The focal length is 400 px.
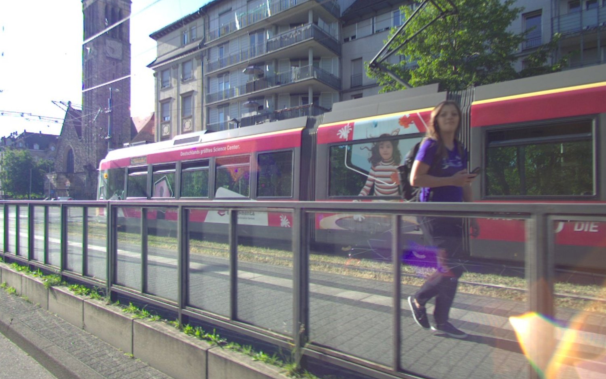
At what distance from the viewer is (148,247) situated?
1074 centimetres

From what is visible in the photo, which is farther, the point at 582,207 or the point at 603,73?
the point at 603,73

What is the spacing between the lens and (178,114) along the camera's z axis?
39.9m

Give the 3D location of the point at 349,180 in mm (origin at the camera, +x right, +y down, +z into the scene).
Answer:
(983, -196, 8826)

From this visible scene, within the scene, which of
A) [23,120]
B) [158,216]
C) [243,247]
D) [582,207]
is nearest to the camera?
[582,207]

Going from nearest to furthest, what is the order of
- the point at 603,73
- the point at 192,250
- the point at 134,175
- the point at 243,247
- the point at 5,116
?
the point at 603,73 → the point at 192,250 → the point at 243,247 → the point at 134,175 → the point at 5,116

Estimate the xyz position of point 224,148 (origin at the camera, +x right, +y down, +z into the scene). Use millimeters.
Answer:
(-2286, -1160, 11593)

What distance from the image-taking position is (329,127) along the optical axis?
9.41 metres

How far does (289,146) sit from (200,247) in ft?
11.8

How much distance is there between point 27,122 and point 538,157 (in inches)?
1035

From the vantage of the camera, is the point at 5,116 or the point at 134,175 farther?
the point at 5,116

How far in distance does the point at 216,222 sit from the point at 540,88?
8.44 m

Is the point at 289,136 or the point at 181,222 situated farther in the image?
the point at 181,222

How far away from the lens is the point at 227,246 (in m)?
11.1

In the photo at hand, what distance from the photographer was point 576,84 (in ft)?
21.4

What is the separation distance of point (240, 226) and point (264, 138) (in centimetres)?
246

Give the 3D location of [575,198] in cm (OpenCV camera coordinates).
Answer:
(97, 3, 150)

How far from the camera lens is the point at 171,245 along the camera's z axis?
11.2 metres

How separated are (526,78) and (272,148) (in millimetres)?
5709

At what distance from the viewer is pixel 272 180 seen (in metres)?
10.4

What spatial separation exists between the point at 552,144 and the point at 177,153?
10.3 metres

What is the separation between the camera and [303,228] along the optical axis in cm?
968

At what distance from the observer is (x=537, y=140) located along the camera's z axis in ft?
22.2
